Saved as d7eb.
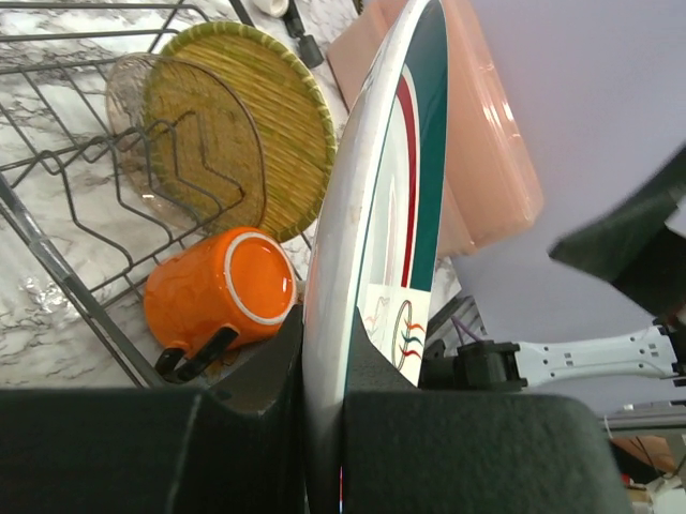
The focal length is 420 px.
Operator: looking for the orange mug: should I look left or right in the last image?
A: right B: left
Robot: B
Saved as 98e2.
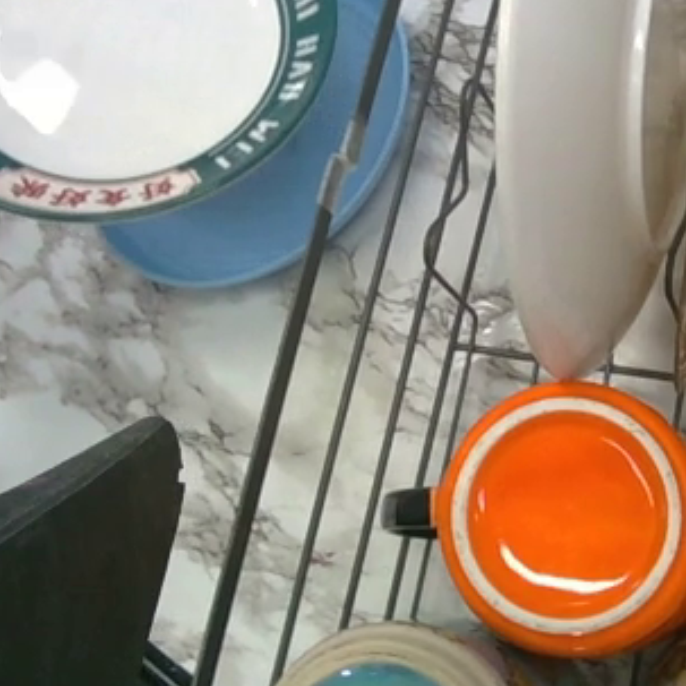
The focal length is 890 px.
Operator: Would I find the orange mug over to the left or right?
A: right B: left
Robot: A
